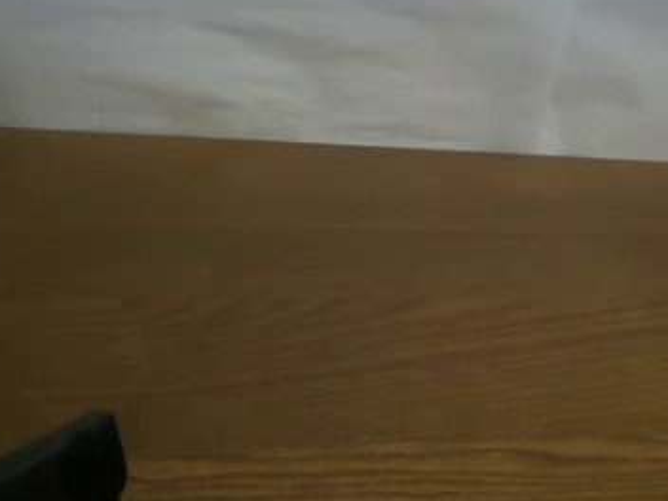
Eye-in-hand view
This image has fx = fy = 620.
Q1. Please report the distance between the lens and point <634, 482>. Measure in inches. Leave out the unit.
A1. 11.7

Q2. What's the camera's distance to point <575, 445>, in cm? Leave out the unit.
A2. 31.7

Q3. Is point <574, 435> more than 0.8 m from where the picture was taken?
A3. nope

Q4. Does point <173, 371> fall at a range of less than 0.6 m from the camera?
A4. yep

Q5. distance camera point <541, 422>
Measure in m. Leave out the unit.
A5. 0.330

